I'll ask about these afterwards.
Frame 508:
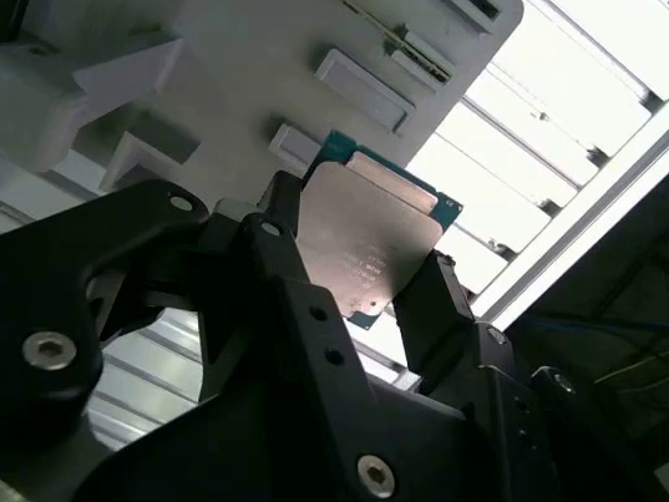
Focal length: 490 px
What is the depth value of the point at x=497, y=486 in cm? 7.2 centimeters.
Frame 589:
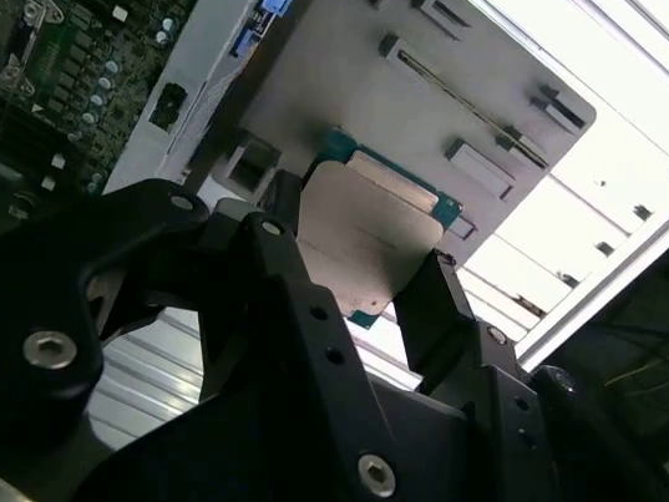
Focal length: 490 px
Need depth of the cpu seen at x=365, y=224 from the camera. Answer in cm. 14.3 centimeters.
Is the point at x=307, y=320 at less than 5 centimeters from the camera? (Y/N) N.
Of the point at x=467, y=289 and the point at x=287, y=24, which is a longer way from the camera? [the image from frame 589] The point at x=467, y=289.
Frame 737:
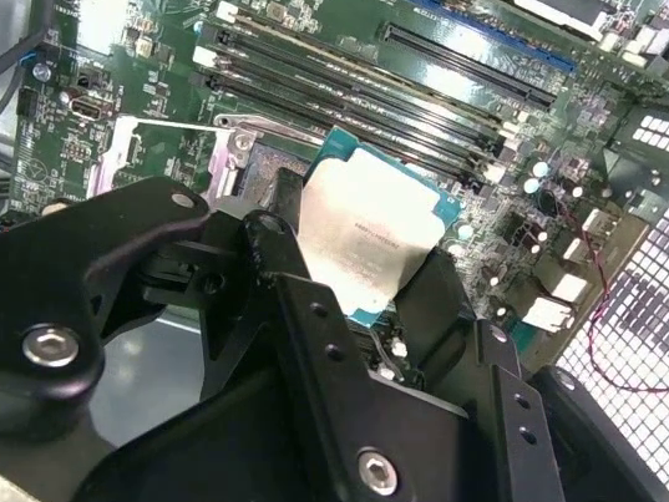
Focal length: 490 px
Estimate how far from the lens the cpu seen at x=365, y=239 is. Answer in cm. 14.6 centimeters.
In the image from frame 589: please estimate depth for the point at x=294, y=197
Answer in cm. 13.2 centimeters.
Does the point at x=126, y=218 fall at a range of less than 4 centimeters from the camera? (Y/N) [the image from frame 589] N.
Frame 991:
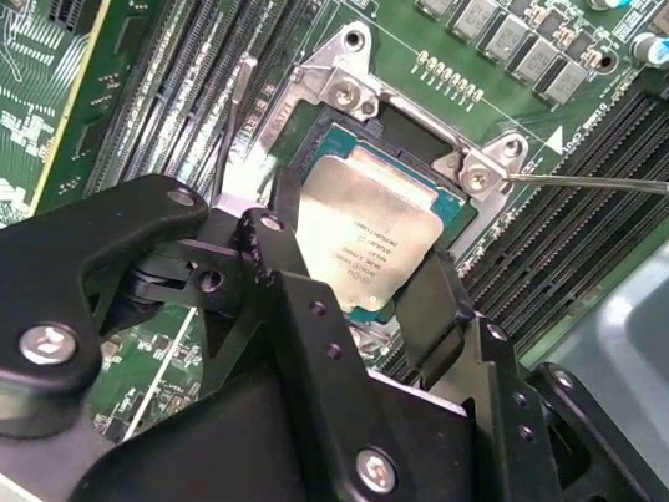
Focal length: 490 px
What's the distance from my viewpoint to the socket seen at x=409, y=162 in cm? 14.7 centimeters.
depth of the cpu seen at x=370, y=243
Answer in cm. 14.6 centimeters.
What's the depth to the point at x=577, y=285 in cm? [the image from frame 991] 16.9 centimeters.
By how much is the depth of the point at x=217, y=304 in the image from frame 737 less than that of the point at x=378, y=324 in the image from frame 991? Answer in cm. 7.0 centimeters.
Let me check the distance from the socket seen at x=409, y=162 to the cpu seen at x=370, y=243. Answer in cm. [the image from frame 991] 2.7 centimeters.
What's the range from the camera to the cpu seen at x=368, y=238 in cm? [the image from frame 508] 14.3 centimeters.
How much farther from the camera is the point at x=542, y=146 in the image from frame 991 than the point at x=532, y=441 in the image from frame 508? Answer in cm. 6.5 centimeters.
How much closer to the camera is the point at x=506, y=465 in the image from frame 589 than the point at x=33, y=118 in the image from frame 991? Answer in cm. 7.2 centimeters.
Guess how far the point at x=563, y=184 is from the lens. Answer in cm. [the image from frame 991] 15.0 centimeters.
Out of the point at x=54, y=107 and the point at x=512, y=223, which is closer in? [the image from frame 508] The point at x=54, y=107.
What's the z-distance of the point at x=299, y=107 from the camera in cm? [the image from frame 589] 35.8 centimeters.
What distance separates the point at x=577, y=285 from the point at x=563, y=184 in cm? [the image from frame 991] 4.0 centimeters.
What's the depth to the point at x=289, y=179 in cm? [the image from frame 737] 14.0 centimeters.
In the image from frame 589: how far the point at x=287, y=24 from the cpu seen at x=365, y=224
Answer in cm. 24.1 centimeters.
